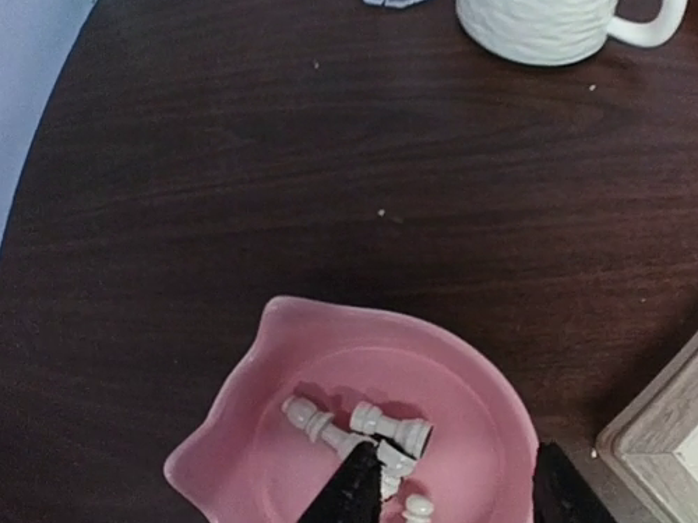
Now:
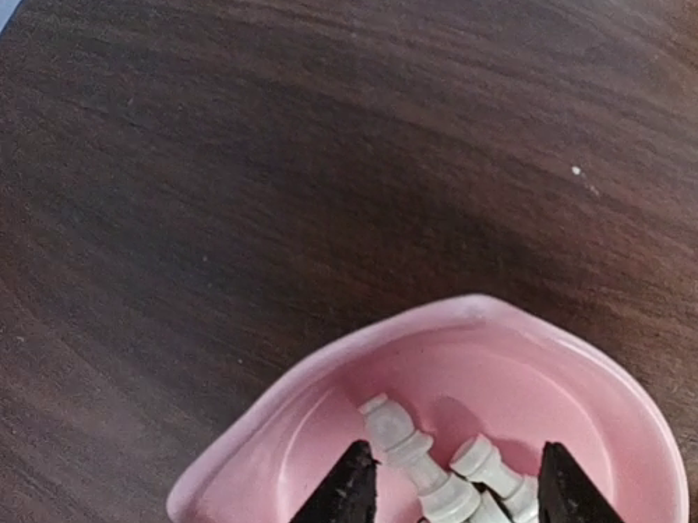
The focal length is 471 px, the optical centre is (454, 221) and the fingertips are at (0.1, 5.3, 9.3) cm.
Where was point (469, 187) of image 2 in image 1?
[314, 254]
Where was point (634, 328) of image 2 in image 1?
[463, 298]
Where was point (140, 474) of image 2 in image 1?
out of view
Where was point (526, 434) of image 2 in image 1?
[402, 394]
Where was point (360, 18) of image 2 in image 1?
[220, 176]
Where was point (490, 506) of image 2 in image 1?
[386, 448]
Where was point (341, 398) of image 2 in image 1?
[274, 409]
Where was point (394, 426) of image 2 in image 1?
[304, 412]
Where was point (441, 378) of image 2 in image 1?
[330, 375]
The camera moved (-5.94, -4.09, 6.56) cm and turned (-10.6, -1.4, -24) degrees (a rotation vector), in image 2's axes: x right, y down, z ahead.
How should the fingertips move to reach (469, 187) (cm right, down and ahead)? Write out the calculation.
In image 1: (314, 254)
Lens distortion: small
Corrected for the turn = (314, 254) rotated by (10.6, 1.4, 24) degrees = (341, 111)
Disparity in x = 341 - 469 = -128 px
Pixels from centre = 341 - 454 = -113 px
Depth = (focal length × move right - pixels from centre × move ahead) / disparity = (471 × (-5.94) - (-113) × 6.56) / (-128) = (-2797.74 - (-741.28)) / (-128) = -2056.46 / (-128) = 16.1 cm
Right of the camera = (x - centre x) × depth / focal length = (469 - 454) × 16.1 / 471 = 0.5 cm
Down from the camera = (y - centre y) × depth / focal length = (187 - 221) × 16.1 / 471 = -1.2 cm
From the fingertips = (right, down, depth) - fingertips = (0.5, -1.2, 16.1) - (0.1, 5.3, 9.3) = (0.4, -6.5, 6.8) cm
Would the fingertips close on that exact spot? no
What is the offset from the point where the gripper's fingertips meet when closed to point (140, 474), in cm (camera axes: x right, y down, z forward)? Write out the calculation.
In image 1: out of view, so can't triangulate
Depth ≈ 12.2 cm
Right of the camera ≈ -10.9 cm
Down from the camera ≈ 8.8 cm
From the fingertips = (right, down, depth) - fingertips = (-10.9, 8.8, 12.2) - (0.1, 5.3, 9.3) = (-11.0, 3.5, 2.9) cm
Would the fingertips close on that exact spot? no
